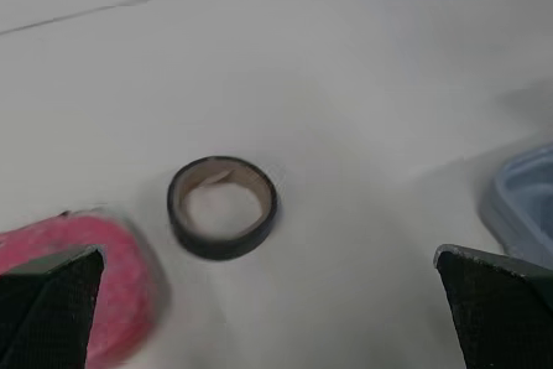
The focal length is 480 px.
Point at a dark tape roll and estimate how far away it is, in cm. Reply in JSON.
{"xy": [214, 169], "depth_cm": 20.2}
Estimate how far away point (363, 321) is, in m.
0.171
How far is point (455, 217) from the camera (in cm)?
19.6
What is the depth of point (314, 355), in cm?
16.6
